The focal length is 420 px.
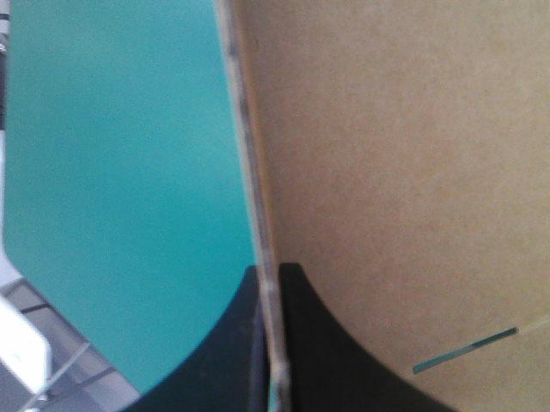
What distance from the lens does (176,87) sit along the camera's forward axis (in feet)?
1.087

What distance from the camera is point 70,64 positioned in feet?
1.269

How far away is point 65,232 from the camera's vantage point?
0.469 m

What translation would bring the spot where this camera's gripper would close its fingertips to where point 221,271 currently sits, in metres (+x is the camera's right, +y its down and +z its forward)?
(-0.045, 0.043, 0.242)

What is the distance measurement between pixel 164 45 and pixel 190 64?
0.091 feet

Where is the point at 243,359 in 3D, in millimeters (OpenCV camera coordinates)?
(-5, 30, 73)

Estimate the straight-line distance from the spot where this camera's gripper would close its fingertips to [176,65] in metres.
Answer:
0.250

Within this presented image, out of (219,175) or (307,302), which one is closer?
(307,302)

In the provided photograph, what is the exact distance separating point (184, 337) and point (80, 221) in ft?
0.537

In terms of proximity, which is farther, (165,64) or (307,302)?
(165,64)

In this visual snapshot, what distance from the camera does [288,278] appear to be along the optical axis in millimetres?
105

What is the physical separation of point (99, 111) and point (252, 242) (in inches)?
7.34

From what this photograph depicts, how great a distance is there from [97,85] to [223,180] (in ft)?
0.490

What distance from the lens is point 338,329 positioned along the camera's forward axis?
0.273 ft

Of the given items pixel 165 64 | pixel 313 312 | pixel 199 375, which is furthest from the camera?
pixel 165 64

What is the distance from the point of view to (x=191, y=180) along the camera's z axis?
351mm

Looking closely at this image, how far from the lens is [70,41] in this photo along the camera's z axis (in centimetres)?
37.9

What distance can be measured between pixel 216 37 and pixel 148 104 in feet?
0.295

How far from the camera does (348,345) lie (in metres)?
0.077

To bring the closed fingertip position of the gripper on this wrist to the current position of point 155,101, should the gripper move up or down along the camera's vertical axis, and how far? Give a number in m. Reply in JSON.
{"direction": "up", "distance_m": 0.099}

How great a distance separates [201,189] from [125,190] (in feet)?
0.302

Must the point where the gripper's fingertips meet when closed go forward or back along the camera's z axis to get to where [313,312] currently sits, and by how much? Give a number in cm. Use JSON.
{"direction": "back", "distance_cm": 3.1}

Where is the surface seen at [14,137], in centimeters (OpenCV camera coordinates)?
(-28.2, -5.2, 47.1)

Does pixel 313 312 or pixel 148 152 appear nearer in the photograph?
pixel 313 312

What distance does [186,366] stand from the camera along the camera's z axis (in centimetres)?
7.2

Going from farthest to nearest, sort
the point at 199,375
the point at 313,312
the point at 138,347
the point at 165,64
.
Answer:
the point at 138,347, the point at 165,64, the point at 313,312, the point at 199,375

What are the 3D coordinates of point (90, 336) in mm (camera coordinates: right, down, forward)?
(-212, 178, 504)
